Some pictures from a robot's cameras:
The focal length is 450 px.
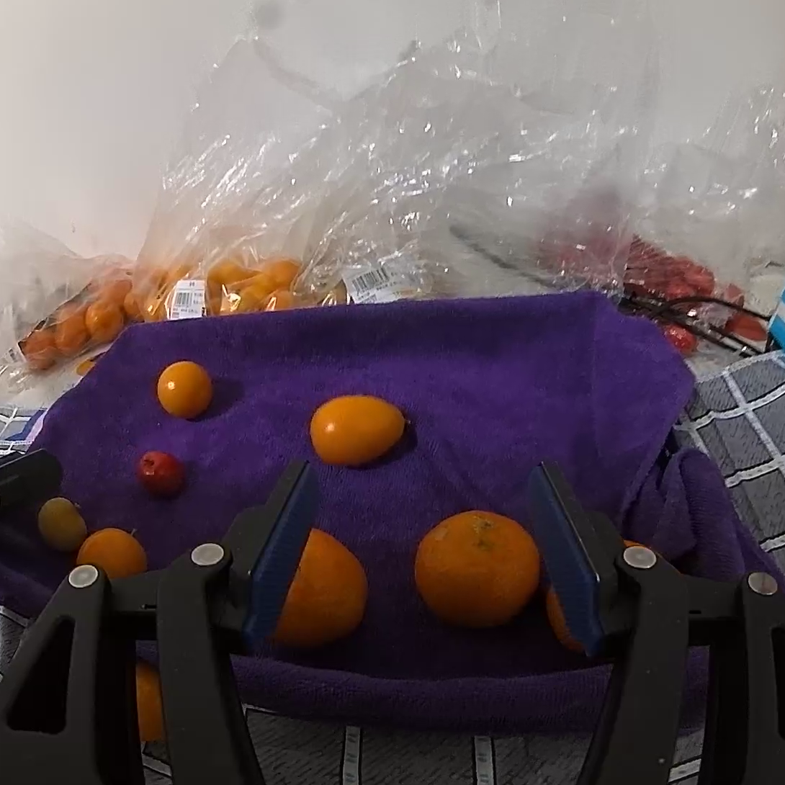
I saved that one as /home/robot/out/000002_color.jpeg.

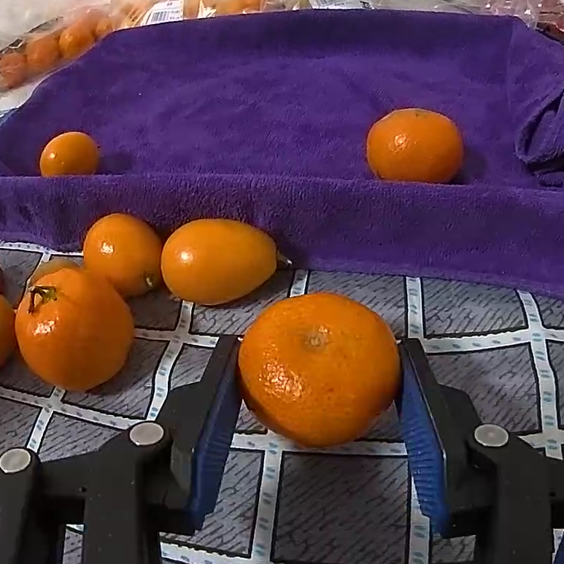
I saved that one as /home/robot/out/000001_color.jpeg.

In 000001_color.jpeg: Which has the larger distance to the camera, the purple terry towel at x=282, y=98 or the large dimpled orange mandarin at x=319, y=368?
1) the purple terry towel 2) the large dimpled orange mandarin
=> 1)
